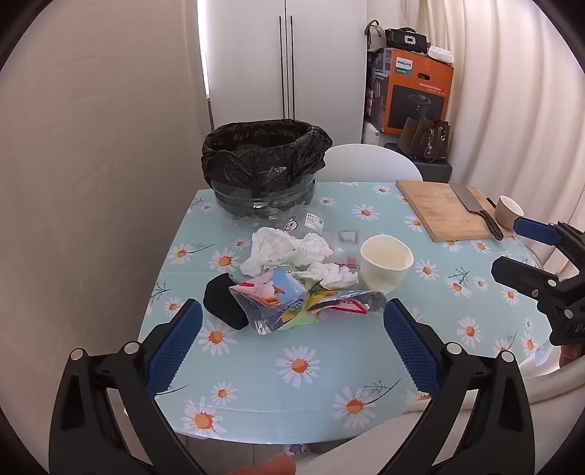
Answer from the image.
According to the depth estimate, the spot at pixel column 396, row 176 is 66 centimetres from the camera.
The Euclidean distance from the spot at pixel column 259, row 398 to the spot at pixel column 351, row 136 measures 153 centimetres.
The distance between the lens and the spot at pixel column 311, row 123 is 133 centimetres.
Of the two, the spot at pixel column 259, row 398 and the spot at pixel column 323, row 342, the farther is the spot at pixel column 323, row 342.
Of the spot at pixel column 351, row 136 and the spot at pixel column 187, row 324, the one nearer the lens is the spot at pixel column 187, row 324.
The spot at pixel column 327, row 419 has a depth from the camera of 22 centimetres.
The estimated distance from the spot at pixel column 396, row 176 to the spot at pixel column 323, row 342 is 58 centimetres.
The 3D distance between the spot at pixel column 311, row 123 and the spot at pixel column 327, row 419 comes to 148 centimetres.
